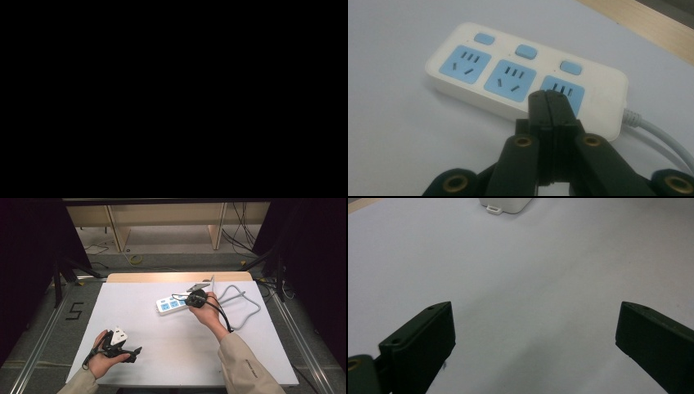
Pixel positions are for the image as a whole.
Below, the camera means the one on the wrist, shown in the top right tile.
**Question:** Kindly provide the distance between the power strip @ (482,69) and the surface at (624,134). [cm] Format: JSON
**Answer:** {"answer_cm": 13.6}

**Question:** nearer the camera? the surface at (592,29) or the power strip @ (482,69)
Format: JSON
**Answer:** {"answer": "power strip @ (482,69)"}

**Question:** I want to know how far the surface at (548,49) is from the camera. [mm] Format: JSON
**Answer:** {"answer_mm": 192}

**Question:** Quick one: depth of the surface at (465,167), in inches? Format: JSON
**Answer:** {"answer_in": 6.5}

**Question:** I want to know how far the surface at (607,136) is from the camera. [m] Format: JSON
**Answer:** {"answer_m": 0.150}

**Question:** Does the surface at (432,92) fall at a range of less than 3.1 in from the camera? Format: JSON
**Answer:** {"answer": false}

